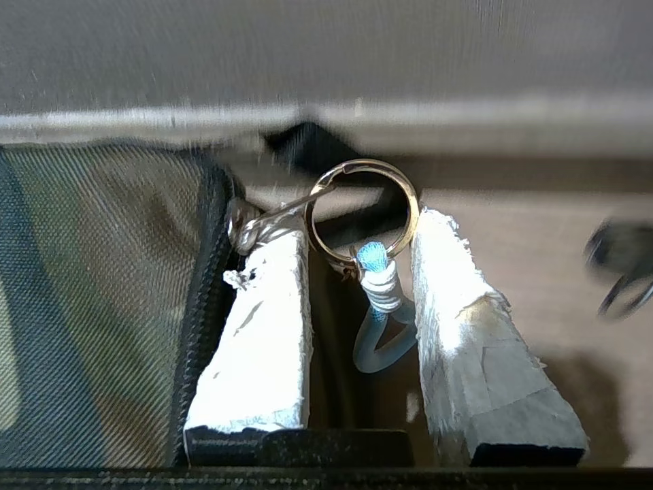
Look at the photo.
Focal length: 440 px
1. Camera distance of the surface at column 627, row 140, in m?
About 0.205 meters.
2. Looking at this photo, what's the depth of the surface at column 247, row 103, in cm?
About 24.3 centimeters.
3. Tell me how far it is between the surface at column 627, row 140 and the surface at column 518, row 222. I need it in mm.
About 76 millimeters.
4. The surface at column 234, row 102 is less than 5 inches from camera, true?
No.
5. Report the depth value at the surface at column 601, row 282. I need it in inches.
About 9.7 inches.
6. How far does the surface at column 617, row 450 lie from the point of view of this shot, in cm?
About 22.3 centimeters.
